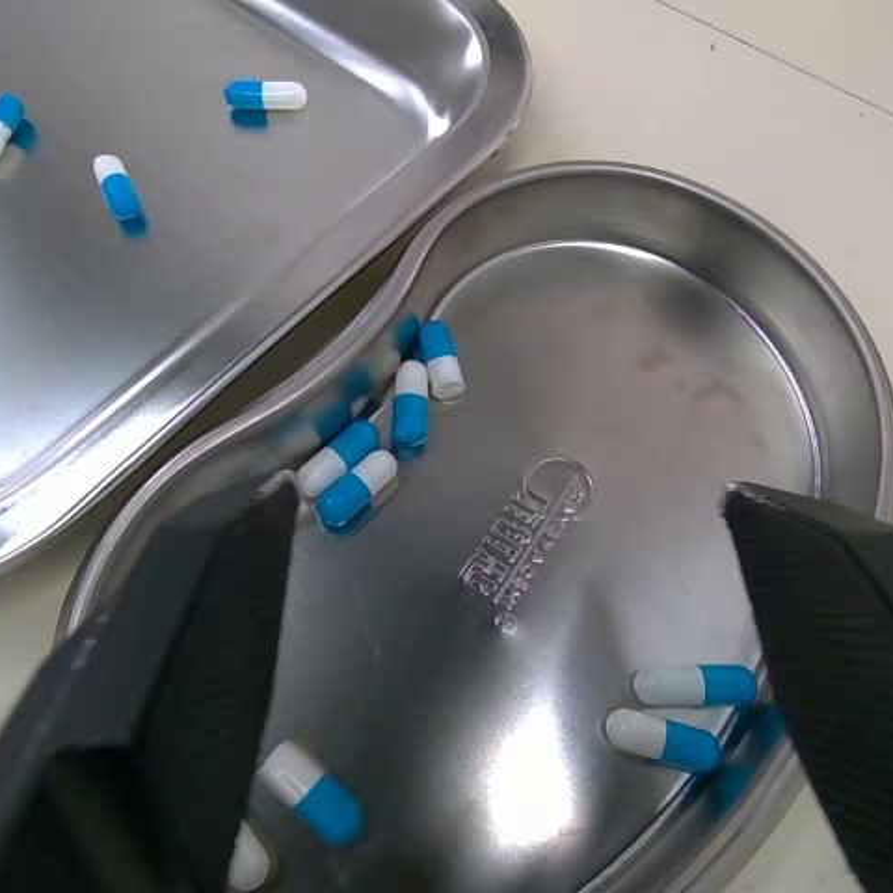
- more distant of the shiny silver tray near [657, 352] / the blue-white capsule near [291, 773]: shiny silver tray
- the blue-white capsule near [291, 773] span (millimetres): 21
